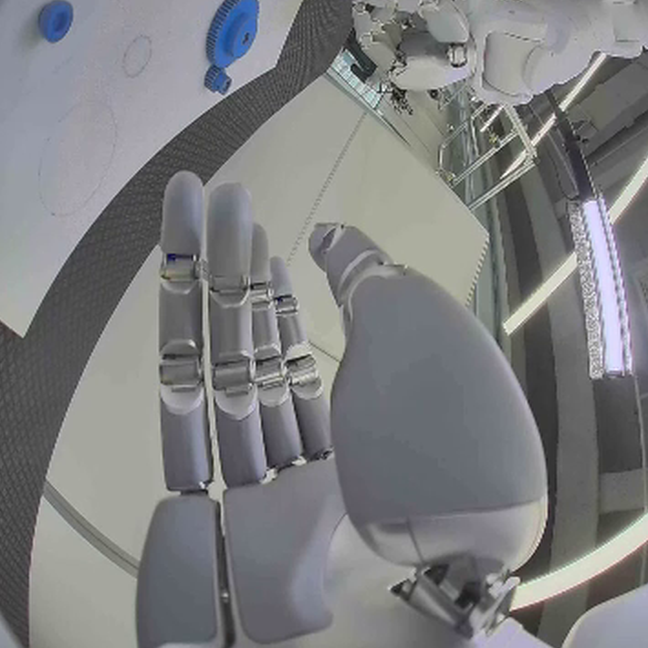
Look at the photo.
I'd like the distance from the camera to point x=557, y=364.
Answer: roughly 144.0 cm
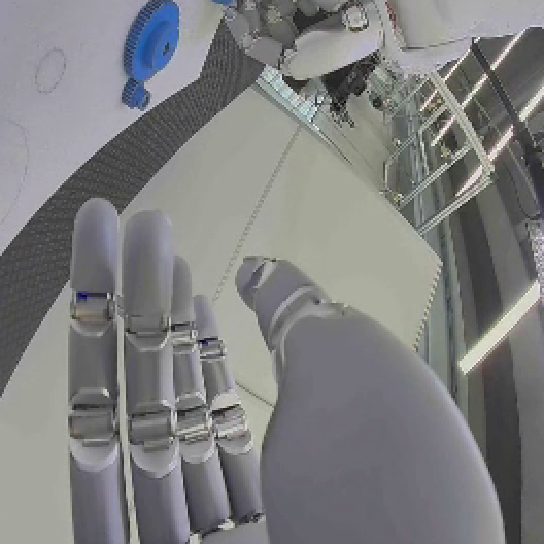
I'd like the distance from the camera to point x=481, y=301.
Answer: roughly 201.3 cm
